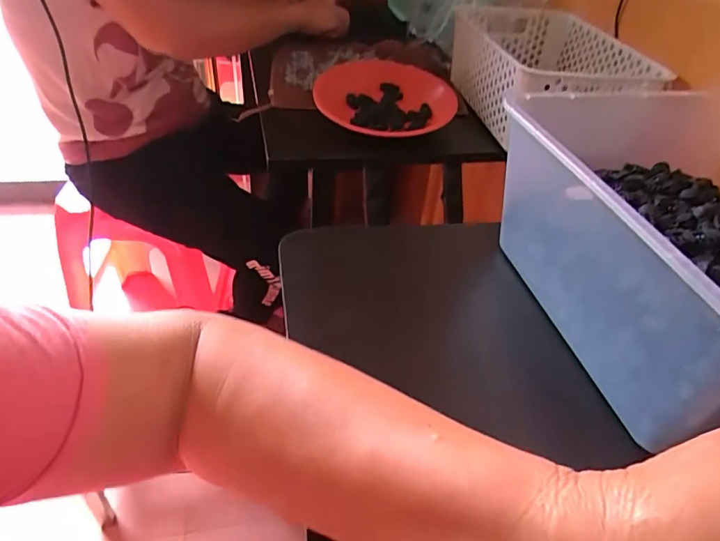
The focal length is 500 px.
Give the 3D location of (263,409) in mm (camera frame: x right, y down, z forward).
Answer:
(-47, 67, 243)

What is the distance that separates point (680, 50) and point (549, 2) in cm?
26.7

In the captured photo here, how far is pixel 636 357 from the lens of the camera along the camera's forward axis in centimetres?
33.3

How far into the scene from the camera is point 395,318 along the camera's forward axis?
61.3cm

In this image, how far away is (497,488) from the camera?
0.188 metres

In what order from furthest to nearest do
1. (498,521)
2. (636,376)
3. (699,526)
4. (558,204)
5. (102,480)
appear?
(558,204), (636,376), (102,480), (498,521), (699,526)

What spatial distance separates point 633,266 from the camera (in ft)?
1.053

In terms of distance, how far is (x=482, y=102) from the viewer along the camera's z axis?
70.0 cm

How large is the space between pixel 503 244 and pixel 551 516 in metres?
0.350

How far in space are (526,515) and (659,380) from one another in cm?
18.4

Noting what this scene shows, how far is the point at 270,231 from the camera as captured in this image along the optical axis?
3.713 ft

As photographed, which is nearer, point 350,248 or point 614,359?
point 614,359

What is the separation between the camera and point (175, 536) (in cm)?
99.5

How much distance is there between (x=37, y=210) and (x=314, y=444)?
1.797 m

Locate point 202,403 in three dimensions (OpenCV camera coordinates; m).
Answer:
(-0.079, 0.067, 0.252)

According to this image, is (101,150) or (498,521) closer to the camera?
(498,521)

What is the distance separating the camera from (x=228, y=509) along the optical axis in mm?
1019

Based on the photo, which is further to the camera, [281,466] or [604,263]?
[604,263]

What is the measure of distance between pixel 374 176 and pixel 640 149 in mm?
388

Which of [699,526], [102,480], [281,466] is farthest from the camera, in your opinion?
[102,480]

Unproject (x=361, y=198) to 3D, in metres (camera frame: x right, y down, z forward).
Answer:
(0.002, -0.112, 0.783)

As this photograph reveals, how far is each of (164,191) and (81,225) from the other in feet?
0.600

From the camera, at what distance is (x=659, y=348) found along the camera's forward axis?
12.24 inches
